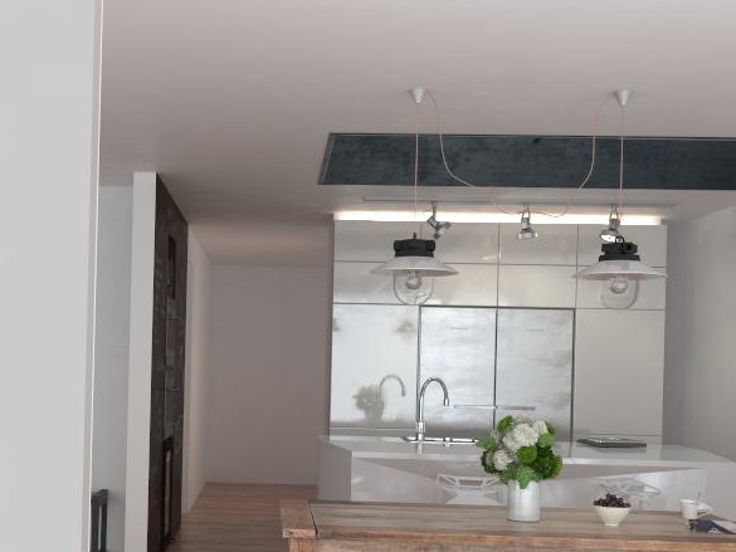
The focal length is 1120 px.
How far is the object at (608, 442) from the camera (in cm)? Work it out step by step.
Edges: (577, 442), (646, 442)
Real span ≈ 42.7 cm
Span in pixels = 646 - 577 = 69 px
Distance = focal length * real span / span in pixels = 1120 * 42.7 / 69 = 693.1 cm
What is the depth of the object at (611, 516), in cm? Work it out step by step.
Edges: (593, 507), (630, 508)
Real span ≈ 14.8 cm
Span in pixels = sqrt((630 - 593)^2 + (508 - 507)^2) = 37 px
Distance = focal length * real span / span in pixels = 1120 * 14.8 / 37 = 448.0 cm
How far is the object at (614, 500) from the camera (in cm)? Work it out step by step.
Edges: (593, 501), (630, 503)
Real span ≈ 15.0 cm
Span in pixels = sqrt((630 - 593)^2 + (503 - 501)^2) = 37 px
Distance = focal length * real span / span in pixels = 1120 * 15.0 / 37 = 454.1 cm
